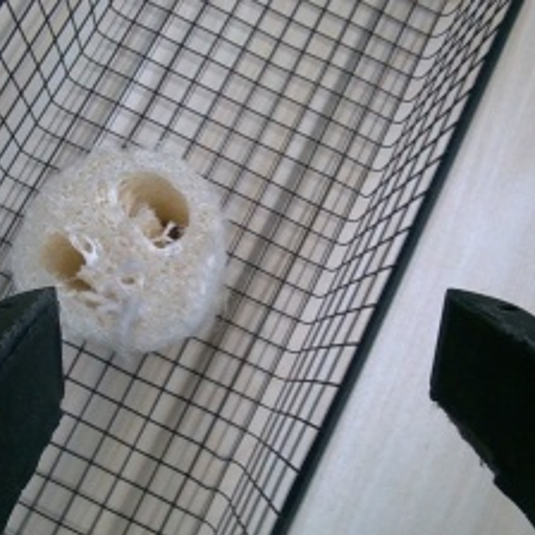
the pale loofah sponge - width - 2.4 in
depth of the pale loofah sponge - 5.7 in
